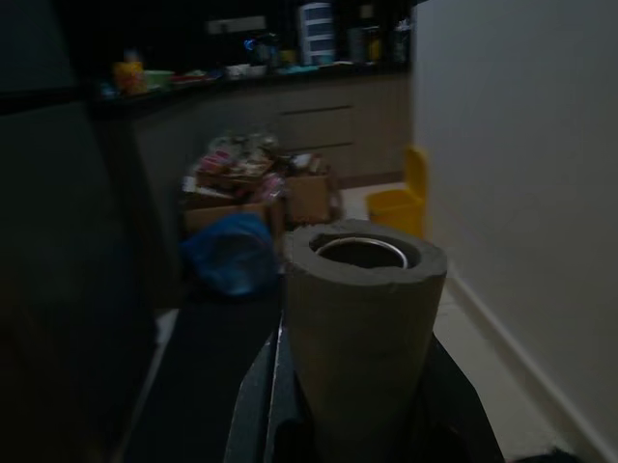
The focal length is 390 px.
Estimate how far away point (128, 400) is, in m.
0.935
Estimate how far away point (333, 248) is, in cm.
7.7
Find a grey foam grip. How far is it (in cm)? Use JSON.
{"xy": [359, 322], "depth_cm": 6.0}
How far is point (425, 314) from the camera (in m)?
0.064
